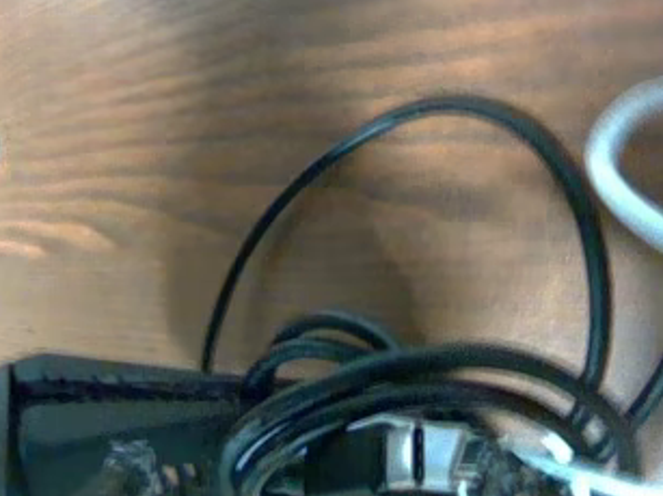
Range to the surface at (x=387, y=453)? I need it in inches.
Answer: Approximately 5.5 inches
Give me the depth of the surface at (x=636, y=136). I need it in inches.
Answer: Approximately 6.7 inches
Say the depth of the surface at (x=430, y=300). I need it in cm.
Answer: Approximately 20.3 centimetres
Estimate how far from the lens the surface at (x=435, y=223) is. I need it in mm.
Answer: Approximately 204 millimetres
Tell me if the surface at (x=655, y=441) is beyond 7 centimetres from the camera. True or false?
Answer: True
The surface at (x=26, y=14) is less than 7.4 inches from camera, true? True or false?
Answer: False
